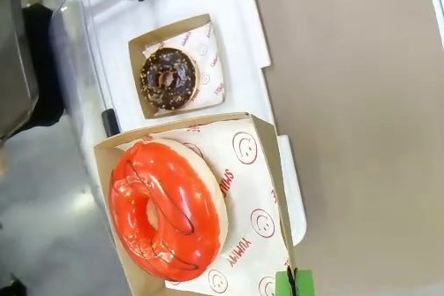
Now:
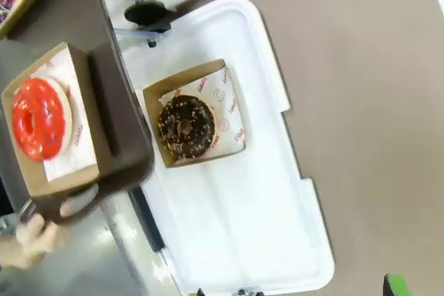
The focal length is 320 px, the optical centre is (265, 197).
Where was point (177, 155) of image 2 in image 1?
[157, 106]
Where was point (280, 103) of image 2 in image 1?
[261, 59]
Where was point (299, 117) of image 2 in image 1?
[279, 74]
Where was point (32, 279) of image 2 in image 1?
[6, 244]
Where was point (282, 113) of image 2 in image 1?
[263, 69]
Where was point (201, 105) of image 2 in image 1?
[184, 58]
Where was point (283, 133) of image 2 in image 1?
[262, 88]
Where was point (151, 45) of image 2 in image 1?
out of view
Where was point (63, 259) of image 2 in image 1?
[39, 223]
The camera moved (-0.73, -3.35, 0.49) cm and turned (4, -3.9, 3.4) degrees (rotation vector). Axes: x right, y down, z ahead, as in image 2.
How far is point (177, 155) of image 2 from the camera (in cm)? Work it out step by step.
Match in image 1: (157, 106)
Lens distortion: too large to triangulate
Estimated depth ≈ 47.4 cm
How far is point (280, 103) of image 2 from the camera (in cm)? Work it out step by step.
Match in image 1: (261, 59)
Lens distortion: too large to triangulate
Estimated depth ≈ 40.9 cm
